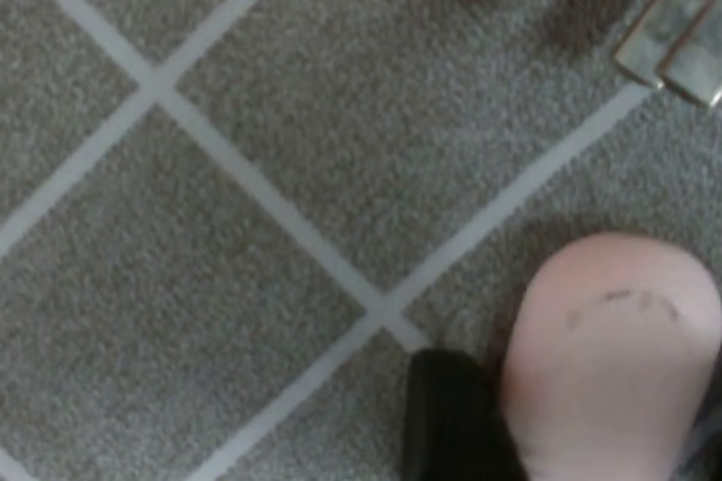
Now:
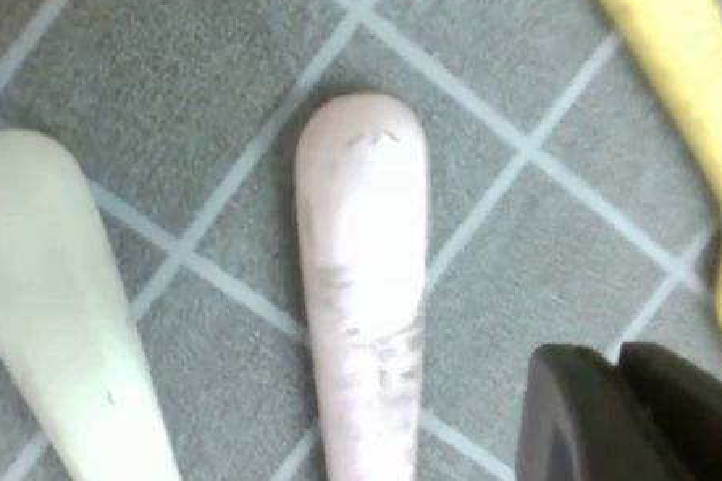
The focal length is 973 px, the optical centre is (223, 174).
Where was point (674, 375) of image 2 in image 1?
on the gripper
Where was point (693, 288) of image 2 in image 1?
out of view
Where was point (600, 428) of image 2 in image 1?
on the gripper
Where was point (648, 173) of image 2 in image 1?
out of view
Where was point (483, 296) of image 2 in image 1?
out of view
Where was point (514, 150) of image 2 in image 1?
out of view
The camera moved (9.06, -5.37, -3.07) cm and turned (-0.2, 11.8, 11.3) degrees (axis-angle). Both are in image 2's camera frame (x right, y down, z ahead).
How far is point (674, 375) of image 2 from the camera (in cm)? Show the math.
In image 1: it moves with the camera, so can't triangulate
Depth by eye: about 10.1 cm
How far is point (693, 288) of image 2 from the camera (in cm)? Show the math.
In image 1: out of view, so can't triangulate
Depth by eye: about 20.7 cm
